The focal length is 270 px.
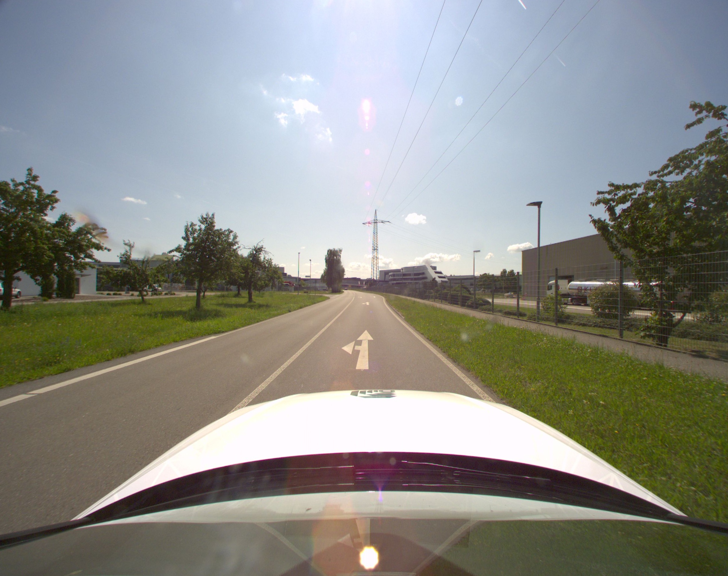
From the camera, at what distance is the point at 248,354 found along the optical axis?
6.57m

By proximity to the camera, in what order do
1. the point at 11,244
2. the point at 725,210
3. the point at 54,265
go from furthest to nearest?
the point at 54,265 > the point at 11,244 > the point at 725,210

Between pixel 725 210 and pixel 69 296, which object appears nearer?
pixel 725 210

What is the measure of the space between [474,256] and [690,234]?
111ft

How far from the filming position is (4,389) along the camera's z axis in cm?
438

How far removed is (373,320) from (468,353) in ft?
23.5

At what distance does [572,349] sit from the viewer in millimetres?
5634

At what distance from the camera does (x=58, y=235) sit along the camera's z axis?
40.8 feet

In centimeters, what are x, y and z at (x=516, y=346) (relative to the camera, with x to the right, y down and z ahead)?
(340, 136, 628)

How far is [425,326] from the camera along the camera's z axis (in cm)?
1005

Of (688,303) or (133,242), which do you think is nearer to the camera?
(688,303)

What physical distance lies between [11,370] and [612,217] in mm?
14513

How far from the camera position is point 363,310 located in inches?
741

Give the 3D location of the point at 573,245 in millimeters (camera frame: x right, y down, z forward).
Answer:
(33269, -6472, 44212)

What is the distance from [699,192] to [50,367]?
15.7 m

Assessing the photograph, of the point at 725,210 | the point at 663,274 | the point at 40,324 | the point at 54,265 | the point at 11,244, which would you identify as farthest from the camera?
the point at 54,265

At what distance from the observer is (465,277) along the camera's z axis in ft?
62.8

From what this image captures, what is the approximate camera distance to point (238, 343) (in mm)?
7996

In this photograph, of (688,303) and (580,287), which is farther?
(580,287)

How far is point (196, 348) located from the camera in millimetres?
7263

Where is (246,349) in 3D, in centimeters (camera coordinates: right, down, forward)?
(-320, 162, 709)

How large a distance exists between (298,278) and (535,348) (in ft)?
163

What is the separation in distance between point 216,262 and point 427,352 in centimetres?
1418
